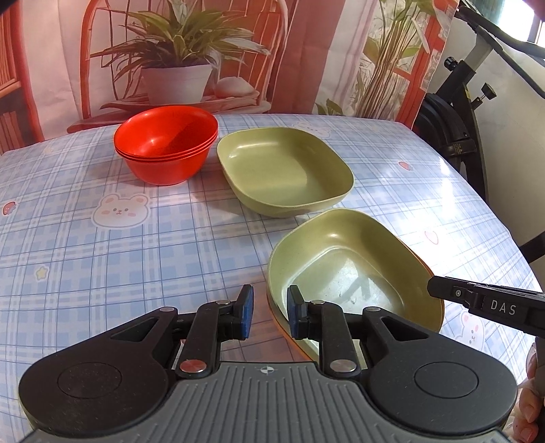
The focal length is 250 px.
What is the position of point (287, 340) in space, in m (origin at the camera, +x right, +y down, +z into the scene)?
(0.015, 0.084, 0.181)

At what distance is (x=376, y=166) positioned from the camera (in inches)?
14.73

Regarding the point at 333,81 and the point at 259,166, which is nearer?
the point at 259,166

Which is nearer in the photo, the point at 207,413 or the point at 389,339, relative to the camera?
the point at 207,413

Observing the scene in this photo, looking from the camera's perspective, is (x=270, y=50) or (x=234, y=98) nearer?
(x=270, y=50)

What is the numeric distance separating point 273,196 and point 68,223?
23.9 cm

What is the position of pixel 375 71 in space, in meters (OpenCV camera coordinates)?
(0.286, -0.419, 0.535)

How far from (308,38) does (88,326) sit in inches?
24.36

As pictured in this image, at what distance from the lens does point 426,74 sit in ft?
1.841

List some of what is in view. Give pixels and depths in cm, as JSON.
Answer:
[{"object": "exercise bike", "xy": [460, 112], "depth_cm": 60.5}, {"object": "table", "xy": [102, 259], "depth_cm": 20.3}, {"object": "green plate", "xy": [351, 273], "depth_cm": 21.9}]

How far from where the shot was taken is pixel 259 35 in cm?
40.8

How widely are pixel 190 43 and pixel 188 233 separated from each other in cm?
39.3

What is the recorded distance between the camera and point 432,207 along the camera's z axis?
1.101 ft

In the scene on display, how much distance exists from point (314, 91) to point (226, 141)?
39.0cm

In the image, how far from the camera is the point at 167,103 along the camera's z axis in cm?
45.9

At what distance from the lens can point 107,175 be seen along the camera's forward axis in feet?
0.896

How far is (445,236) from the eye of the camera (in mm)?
299

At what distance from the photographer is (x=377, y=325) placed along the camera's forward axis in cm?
7.8
